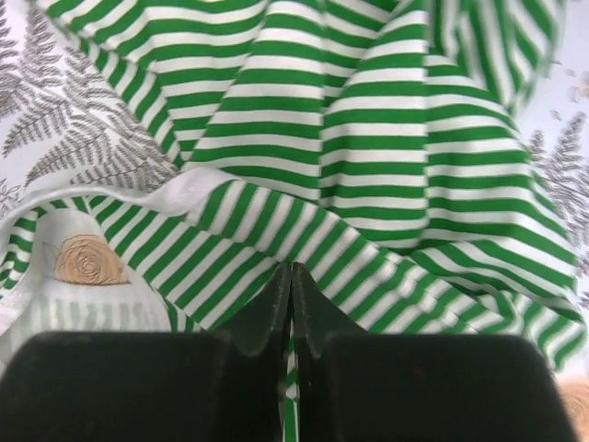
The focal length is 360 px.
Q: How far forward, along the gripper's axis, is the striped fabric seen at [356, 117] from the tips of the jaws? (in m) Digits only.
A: 0.036
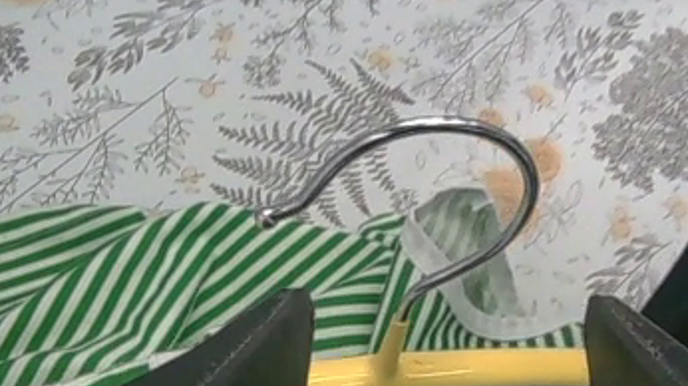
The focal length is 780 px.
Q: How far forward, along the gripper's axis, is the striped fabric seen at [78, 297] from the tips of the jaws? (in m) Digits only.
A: 0.109
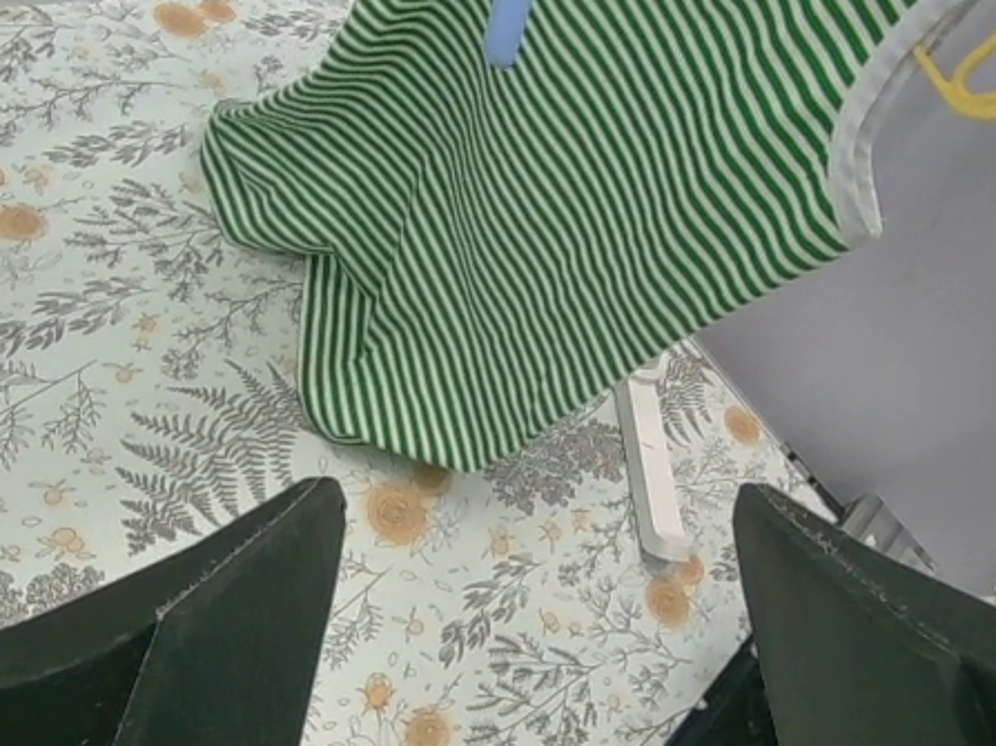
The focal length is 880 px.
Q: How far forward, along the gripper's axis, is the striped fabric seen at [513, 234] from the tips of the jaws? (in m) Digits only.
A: 0.309
